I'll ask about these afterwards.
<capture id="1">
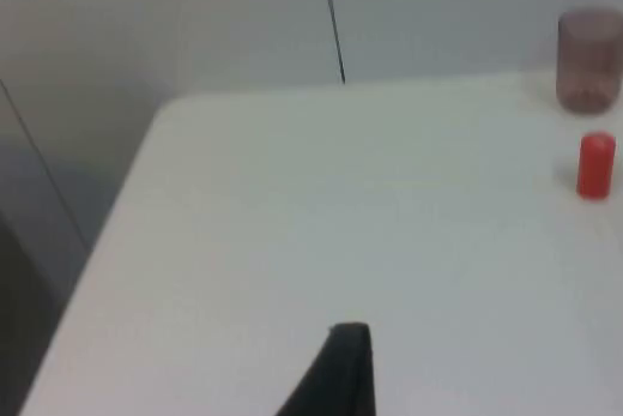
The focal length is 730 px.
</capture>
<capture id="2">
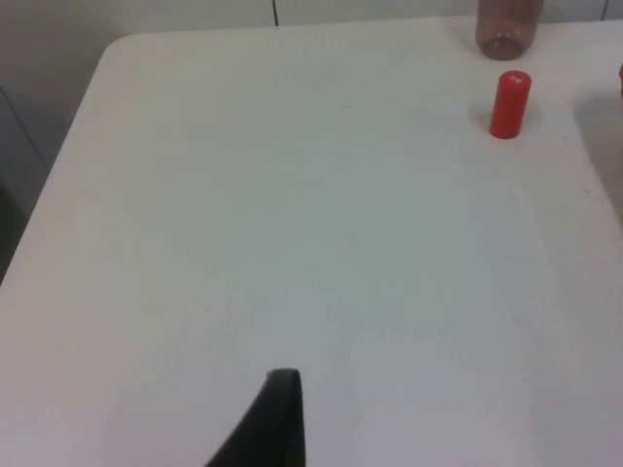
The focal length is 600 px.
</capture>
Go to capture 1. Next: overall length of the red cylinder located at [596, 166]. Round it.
7 centimetres.
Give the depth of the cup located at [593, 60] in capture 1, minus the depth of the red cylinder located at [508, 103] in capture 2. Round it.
17 centimetres.
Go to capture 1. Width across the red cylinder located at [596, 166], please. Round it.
3 centimetres.
